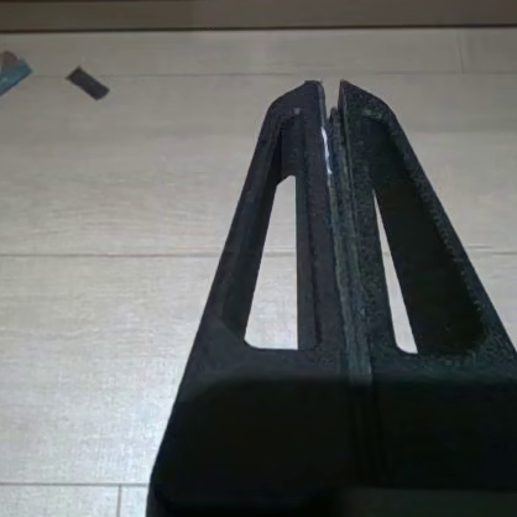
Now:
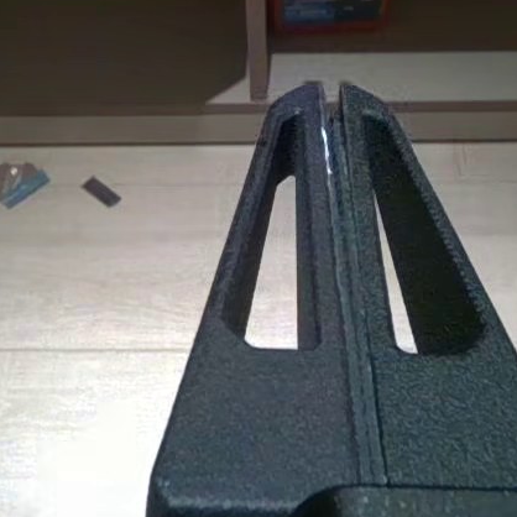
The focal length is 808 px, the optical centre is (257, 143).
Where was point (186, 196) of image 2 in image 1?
[179, 87]
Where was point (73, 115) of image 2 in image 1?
[53, 1]
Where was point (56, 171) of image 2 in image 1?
[38, 60]
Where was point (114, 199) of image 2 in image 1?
[102, 92]
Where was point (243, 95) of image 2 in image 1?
out of view
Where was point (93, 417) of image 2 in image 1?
[86, 326]
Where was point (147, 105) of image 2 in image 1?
out of view
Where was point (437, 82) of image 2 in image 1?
out of view
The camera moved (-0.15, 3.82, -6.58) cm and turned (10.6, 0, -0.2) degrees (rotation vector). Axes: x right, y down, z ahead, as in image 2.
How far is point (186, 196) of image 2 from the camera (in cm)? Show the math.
Match in image 1: (179, 87)
Lens distortion: small
Without the rotation = (179, 87) rotated by (-10.6, 0, 0.2) degrees = (179, 237)
Parallax in y = 237 - 196 = 41 px
Pixels from centre = 237 - 143 = 94 px
Depth = (focal length · move down - pixels from centre · move ahead) / parallax = (808 · 3.82 - 94 · (-6.58)) / 41 = (3086.56 - (-618.52)) / 41 = 3705.08 / 41 = 90.4 cm
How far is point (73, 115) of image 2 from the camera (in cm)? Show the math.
Match in image 1: (53, 1)
Lens distortion: small
Without the rotation = (53, 1) rotated by (-10.6, 0, 0.2) degrees = (56, 151)
Parallax in y = 151 - 115 = 36 px
Pixels from centre = 151 - 143 = 8 px
Depth = (focal length · move down - pixels from centre · move ahead) / parallax = (808 · 3.82 - 8 · (-6.58)) / 36 = (3086.56 - (-52.64)) / 36 = 3139.2 / 36 = 87.2 cm
